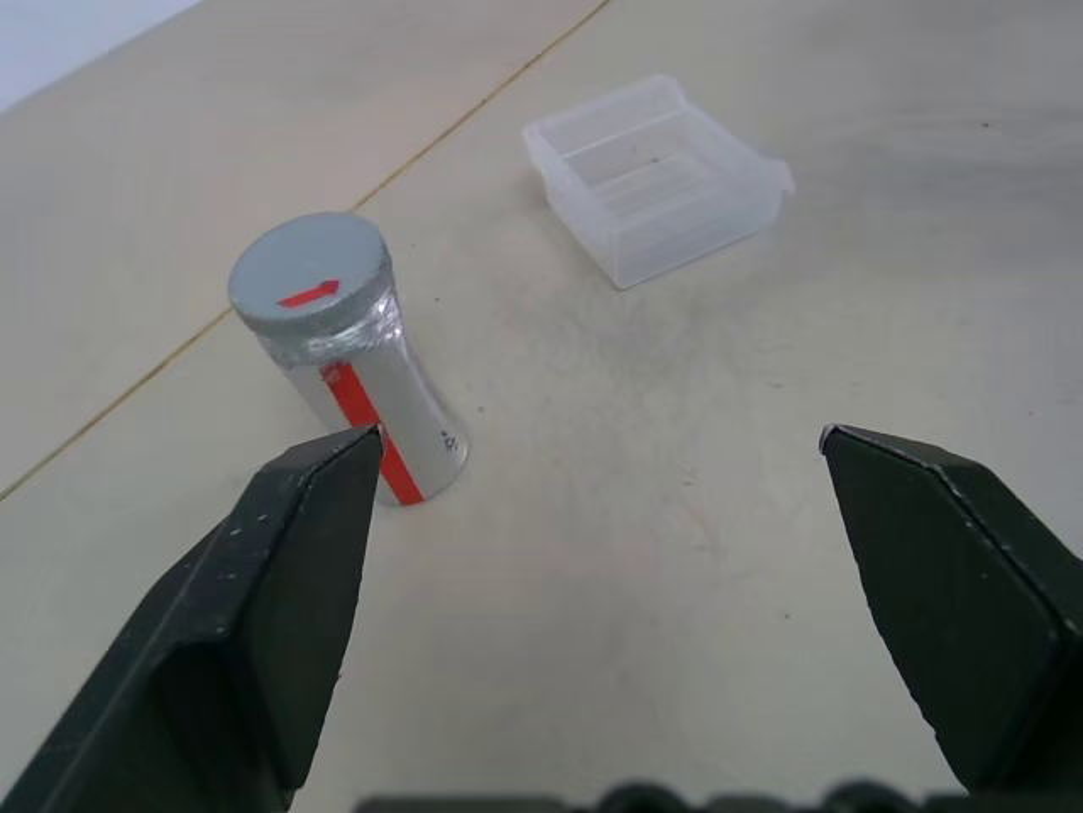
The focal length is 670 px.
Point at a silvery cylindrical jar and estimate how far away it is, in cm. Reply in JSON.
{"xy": [313, 283], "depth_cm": 19.2}
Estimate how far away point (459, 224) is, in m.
0.361
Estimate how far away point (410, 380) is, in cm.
22.3
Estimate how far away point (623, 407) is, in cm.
27.5
